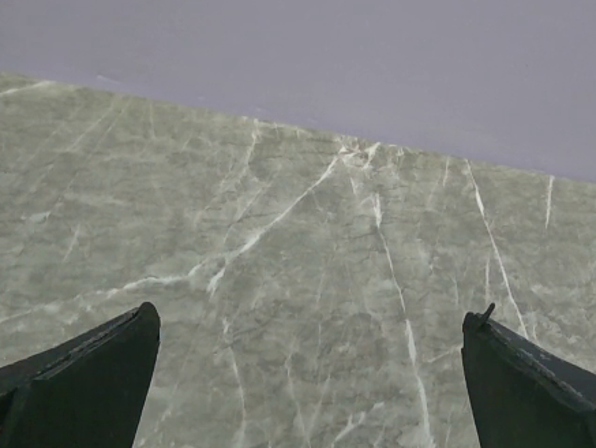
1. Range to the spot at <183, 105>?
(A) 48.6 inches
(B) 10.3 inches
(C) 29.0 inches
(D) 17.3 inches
D
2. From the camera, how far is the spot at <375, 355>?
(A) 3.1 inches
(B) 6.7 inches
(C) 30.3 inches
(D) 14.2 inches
D
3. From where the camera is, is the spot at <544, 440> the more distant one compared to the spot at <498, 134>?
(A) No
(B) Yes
A
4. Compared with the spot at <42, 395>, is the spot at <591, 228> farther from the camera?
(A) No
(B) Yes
B
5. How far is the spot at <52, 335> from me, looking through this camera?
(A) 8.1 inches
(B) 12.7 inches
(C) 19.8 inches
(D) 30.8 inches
B
